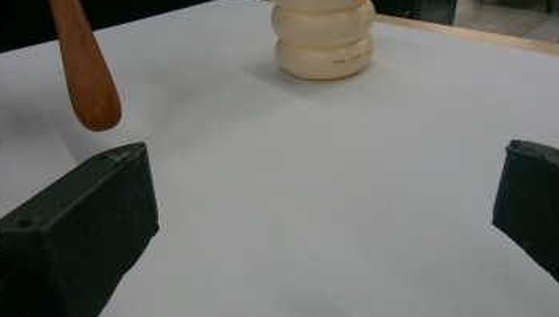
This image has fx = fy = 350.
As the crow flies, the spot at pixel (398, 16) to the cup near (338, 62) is 1.428 m.
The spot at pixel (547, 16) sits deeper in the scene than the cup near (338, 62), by 2.191 m.
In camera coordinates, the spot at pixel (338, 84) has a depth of 0.335 m.
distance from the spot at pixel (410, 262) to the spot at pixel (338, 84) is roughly 0.209 m
